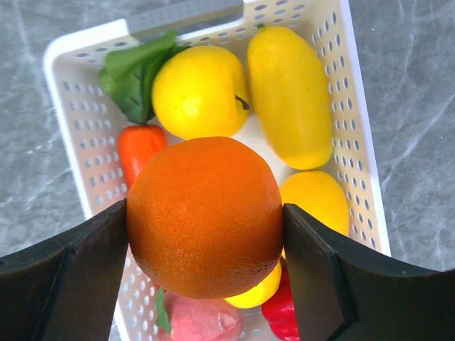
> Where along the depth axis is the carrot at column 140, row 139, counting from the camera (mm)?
256
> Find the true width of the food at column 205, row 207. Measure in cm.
6.5
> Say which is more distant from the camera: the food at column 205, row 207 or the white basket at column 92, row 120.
white basket
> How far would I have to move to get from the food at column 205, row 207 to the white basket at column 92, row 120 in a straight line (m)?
0.176
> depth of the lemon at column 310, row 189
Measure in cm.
24.5
